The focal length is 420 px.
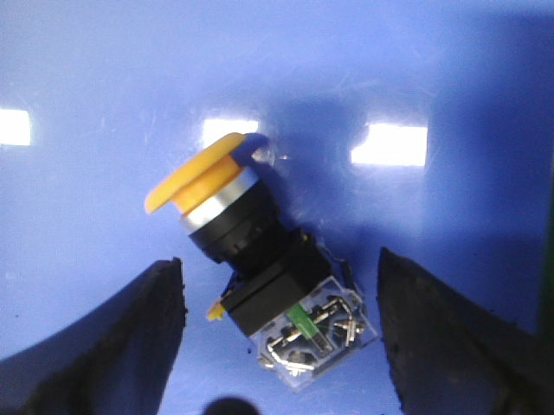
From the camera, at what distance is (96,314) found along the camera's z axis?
8.6 centimetres

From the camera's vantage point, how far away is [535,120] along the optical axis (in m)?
0.138

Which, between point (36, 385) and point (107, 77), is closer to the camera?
point (36, 385)

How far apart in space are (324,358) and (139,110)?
10.6 centimetres

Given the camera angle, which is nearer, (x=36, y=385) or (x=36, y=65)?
(x=36, y=385)

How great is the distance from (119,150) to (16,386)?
108 millimetres

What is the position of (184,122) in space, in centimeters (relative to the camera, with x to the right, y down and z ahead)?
(-3.4, -2.4, 15.4)

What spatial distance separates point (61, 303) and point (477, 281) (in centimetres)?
15.4

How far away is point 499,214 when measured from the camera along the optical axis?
0.468 feet

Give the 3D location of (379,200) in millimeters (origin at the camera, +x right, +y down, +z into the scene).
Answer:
(36, 4, 150)

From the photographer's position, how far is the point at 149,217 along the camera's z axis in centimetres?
16.0

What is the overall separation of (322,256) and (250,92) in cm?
6.3

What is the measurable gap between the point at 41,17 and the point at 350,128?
0.117 metres

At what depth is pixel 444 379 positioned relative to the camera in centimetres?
8.2

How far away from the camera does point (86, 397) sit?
67mm

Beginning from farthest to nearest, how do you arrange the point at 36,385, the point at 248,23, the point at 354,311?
the point at 248,23, the point at 354,311, the point at 36,385

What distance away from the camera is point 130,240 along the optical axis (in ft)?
0.531

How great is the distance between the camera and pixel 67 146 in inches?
6.28

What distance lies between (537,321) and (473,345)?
8.9 cm

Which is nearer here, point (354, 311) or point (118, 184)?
point (354, 311)

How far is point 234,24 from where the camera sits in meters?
0.148

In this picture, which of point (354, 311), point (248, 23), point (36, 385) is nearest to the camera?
point (36, 385)

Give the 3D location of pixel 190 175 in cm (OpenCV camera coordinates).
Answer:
(-2.5, -0.3, 11.9)
